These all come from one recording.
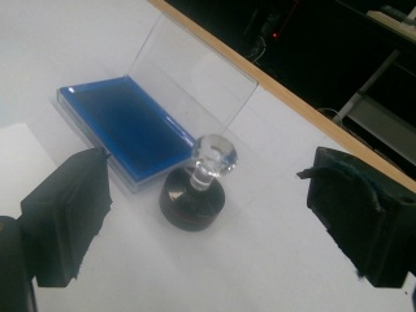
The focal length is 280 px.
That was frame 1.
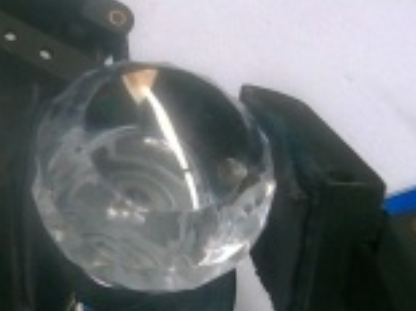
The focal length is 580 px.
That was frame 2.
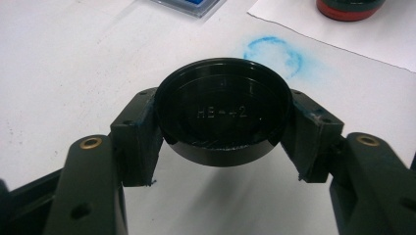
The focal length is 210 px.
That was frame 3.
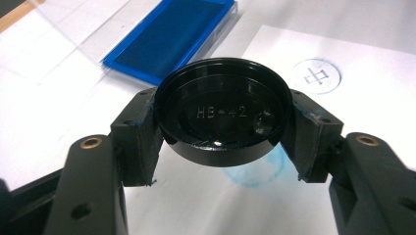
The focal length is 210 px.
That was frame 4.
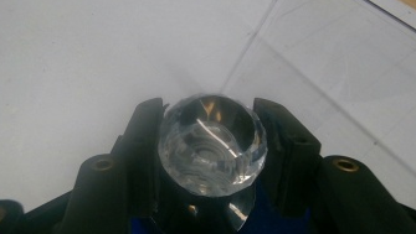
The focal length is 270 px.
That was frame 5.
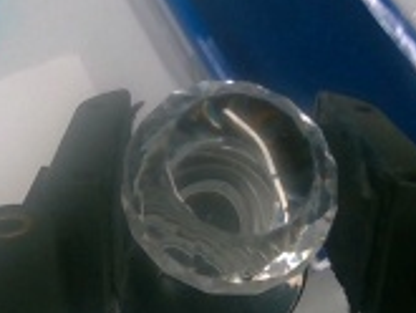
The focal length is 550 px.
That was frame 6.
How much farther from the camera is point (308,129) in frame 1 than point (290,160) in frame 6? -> 33.9 cm
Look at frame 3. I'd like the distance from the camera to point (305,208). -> 11.6 cm
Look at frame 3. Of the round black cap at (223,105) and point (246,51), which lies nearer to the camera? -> the round black cap at (223,105)
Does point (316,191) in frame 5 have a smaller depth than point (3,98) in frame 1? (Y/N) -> Y
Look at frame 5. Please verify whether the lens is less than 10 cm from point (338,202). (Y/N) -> Y
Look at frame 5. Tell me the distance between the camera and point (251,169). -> 8.4 cm
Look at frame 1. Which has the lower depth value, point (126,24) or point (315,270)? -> point (315,270)
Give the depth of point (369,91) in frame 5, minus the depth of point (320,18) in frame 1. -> -156.3 cm
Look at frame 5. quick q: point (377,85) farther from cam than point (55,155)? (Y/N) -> Y
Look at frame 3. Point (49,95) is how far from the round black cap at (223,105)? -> 16.9 cm
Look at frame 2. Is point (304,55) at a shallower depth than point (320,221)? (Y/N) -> N
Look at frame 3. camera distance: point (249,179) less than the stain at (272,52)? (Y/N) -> Y
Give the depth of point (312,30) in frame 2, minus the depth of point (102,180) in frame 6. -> 26.0 cm
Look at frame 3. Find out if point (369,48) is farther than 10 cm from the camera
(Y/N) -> Y
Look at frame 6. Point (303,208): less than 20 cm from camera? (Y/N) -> Y
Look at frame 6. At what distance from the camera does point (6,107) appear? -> 19.4 cm
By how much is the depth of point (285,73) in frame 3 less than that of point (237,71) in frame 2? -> 14.9 cm
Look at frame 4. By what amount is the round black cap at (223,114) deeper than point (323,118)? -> 2.5 cm
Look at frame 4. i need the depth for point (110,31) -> 26.7 cm
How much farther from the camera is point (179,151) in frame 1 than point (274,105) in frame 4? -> 17.5 cm
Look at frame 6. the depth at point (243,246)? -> 8.4 cm
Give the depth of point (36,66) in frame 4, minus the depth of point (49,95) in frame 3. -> 6.7 cm
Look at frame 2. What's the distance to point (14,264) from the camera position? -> 7.6 cm
